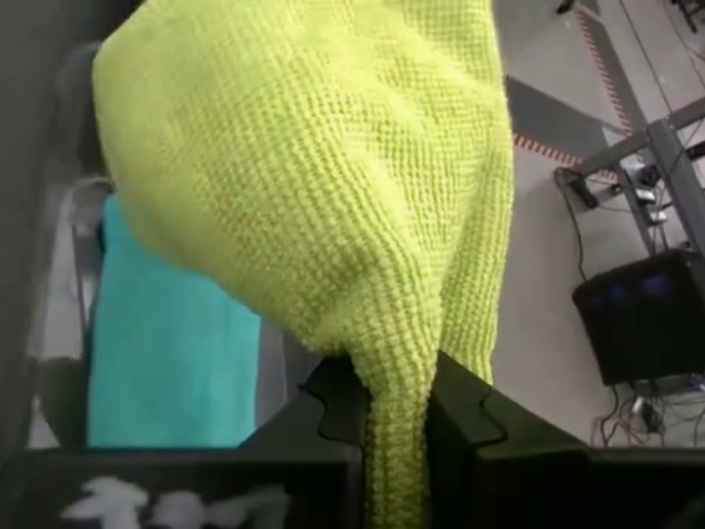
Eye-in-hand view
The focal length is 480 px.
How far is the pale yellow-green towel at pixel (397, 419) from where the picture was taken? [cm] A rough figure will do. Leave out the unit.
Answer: 7
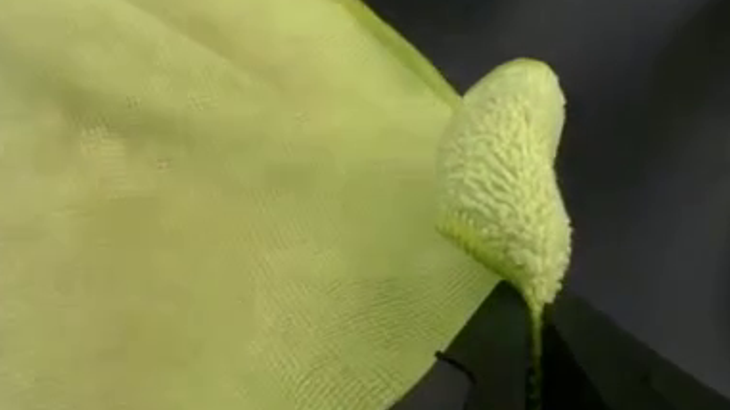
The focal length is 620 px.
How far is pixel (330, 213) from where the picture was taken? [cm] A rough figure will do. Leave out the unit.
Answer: 20
